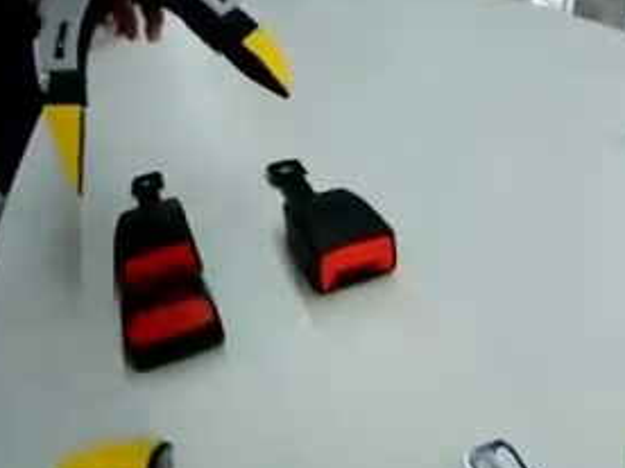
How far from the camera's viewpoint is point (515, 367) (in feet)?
0.69

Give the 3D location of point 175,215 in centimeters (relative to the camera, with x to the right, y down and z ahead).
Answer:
(-8.4, -1.1, 28.5)

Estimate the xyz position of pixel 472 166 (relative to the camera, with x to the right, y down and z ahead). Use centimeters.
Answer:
(13.0, -5.6, 37.4)

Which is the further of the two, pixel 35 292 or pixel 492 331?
pixel 35 292

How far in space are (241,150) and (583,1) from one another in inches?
218.91

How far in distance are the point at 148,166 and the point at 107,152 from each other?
7.1 cm

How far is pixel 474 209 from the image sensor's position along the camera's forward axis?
32.3 cm

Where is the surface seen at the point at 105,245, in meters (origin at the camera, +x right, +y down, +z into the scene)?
(-0.147, 0.007, 0.316)

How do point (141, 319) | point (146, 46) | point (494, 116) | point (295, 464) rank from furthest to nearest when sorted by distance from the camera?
point (146, 46) → point (494, 116) → point (141, 319) → point (295, 464)

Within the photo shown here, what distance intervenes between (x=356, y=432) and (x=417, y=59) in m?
0.56

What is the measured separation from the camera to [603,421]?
179mm

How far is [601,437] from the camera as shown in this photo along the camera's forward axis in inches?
6.80

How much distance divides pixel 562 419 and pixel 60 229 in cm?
35.7

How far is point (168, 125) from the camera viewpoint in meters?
0.48

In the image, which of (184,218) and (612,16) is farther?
(612,16)

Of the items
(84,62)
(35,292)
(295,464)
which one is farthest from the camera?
(35,292)

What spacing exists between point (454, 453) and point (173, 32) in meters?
0.93

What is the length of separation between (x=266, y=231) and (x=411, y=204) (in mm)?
103

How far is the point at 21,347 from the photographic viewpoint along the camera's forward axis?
0.791ft

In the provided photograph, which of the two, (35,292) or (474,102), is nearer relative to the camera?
(35,292)

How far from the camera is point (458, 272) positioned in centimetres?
27.0

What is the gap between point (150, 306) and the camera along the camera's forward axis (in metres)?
0.22

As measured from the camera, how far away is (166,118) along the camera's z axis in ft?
1.62
